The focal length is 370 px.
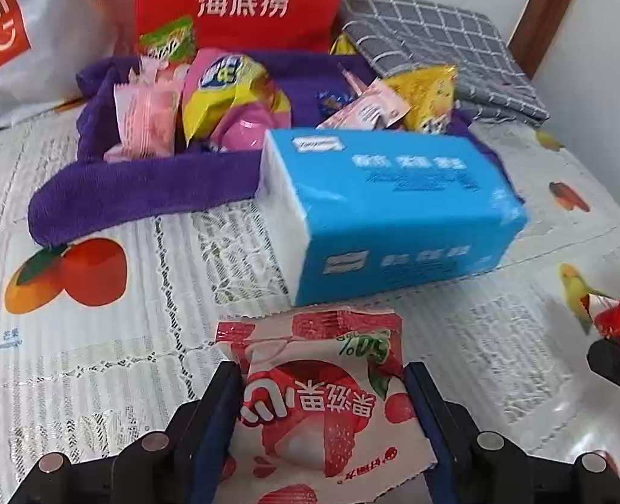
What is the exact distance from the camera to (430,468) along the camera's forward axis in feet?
0.26

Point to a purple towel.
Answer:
(136, 190)

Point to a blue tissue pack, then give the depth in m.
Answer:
(388, 208), 0.176 m

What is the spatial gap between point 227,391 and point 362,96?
0.28 meters

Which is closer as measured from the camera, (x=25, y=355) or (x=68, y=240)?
(x=25, y=355)

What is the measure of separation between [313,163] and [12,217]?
0.699 ft

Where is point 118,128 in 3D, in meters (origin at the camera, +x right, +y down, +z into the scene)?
(-0.143, -0.094, 0.240)

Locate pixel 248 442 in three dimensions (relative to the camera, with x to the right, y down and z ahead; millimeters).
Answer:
(-17, 51, 90)

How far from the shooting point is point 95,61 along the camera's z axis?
0.30 meters

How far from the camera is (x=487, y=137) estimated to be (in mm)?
409

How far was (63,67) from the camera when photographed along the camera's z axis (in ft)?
0.88

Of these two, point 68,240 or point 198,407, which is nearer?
point 198,407

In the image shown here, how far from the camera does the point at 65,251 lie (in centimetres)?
19.0

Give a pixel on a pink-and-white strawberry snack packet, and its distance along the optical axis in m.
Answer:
(322,412), 0.096 m

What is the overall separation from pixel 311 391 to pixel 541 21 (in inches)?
31.27

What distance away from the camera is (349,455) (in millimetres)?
87

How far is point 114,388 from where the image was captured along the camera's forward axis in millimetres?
148

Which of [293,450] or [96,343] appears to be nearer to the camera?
[293,450]

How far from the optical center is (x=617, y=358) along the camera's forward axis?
4.93 inches

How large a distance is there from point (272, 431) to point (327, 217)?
0.10 m
